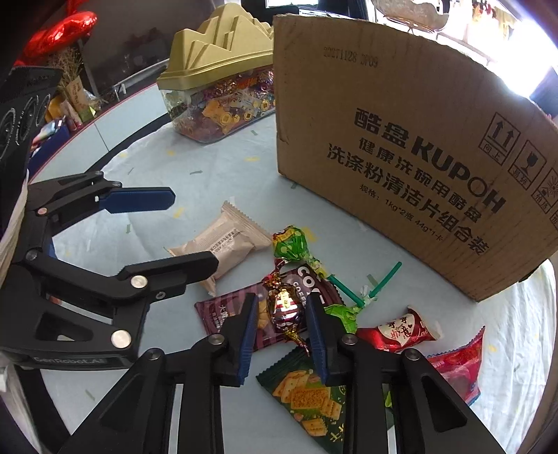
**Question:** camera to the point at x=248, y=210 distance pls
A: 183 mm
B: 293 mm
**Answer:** A

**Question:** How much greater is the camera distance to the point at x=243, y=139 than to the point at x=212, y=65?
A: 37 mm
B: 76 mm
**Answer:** B

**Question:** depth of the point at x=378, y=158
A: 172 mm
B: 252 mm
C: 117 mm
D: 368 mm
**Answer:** C

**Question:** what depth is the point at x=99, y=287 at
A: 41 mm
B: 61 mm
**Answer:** B

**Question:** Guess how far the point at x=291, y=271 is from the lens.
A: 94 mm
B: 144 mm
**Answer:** B

